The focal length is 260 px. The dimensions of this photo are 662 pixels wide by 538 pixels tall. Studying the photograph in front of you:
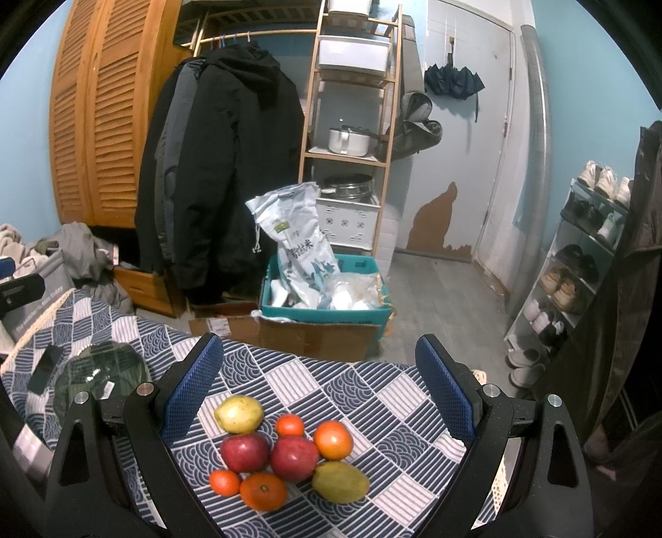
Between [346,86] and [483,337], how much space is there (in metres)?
1.353

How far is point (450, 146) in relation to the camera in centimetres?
138.1

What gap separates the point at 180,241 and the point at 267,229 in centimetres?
26.5

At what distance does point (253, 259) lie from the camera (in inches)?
29.85

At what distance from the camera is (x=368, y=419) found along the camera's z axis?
0.386 meters

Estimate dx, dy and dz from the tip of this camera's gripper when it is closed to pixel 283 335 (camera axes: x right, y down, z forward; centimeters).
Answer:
(-10.2, 15.0, 55.8)

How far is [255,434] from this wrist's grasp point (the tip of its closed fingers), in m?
0.274

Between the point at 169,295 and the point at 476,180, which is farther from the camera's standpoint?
the point at 476,180

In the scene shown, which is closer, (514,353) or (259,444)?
(259,444)

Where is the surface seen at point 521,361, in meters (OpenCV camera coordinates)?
(0.954, 0.444, 0.864)

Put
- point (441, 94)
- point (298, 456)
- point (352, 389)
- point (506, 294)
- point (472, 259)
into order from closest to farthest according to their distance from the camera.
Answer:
point (298, 456)
point (352, 389)
point (441, 94)
point (506, 294)
point (472, 259)

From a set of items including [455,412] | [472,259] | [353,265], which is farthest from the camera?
[472,259]

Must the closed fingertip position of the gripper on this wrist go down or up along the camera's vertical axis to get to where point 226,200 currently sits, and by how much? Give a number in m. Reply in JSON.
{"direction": "up", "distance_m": 0.232}

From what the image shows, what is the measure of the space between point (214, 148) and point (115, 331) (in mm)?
529

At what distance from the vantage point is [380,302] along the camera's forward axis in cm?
66.1

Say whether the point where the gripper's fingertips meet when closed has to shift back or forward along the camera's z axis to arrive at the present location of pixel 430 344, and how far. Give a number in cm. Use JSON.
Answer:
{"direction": "back", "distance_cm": 3.0}

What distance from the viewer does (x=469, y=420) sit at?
0.060m

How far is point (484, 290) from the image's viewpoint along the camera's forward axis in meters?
1.460

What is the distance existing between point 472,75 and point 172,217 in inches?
65.33

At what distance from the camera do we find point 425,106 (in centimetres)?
73.1

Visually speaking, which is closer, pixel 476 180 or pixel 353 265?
pixel 353 265

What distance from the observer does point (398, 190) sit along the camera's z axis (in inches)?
44.02

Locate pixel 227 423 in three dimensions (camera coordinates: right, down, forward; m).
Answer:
(-0.136, 0.229, 0.305)

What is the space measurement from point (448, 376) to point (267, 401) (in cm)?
40.0

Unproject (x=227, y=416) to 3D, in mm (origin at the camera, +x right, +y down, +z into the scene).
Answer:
(-136, 218, 310)

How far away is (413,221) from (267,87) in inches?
52.20

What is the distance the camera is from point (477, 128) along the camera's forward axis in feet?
4.207
